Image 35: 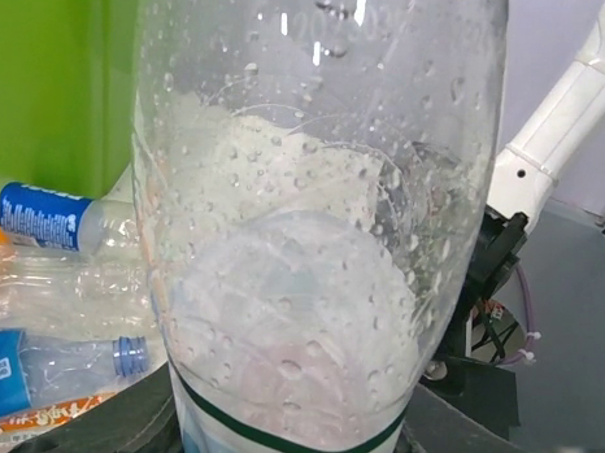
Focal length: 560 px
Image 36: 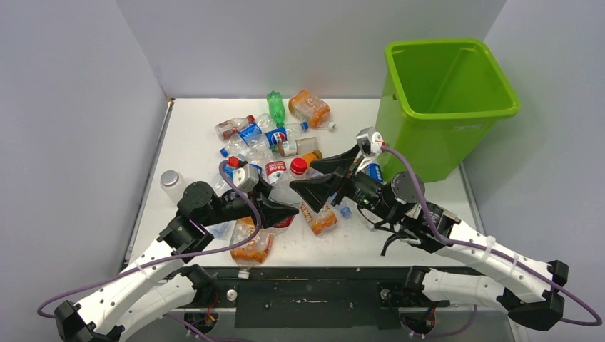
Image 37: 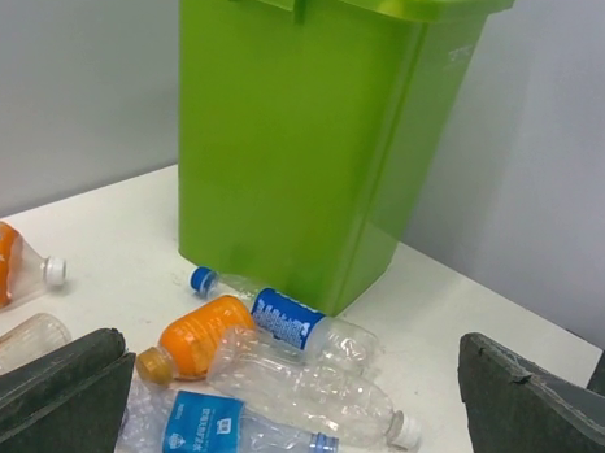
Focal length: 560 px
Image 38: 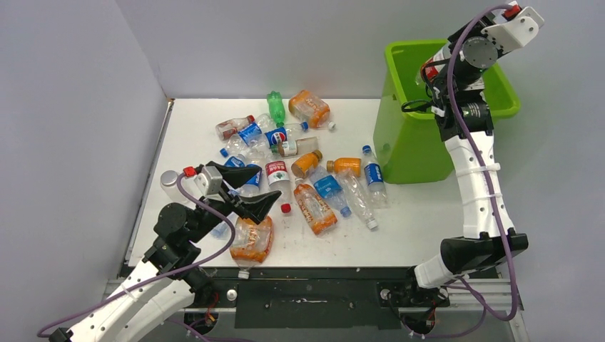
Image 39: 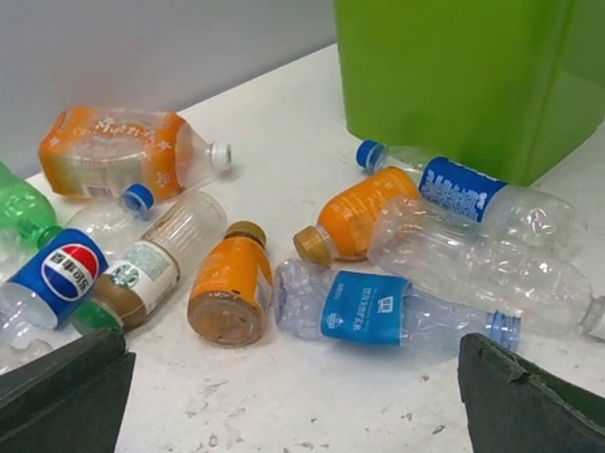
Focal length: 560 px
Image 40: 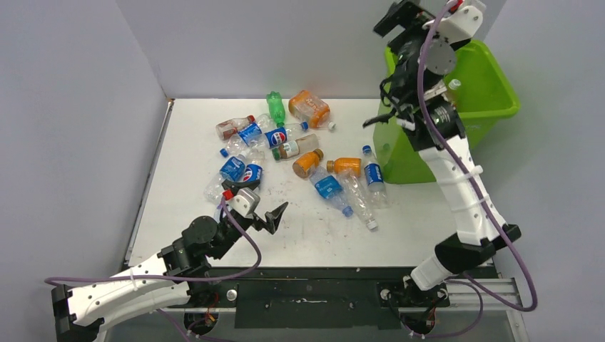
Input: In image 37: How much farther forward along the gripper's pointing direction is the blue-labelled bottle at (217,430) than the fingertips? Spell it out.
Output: five inches
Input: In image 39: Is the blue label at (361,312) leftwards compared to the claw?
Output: no
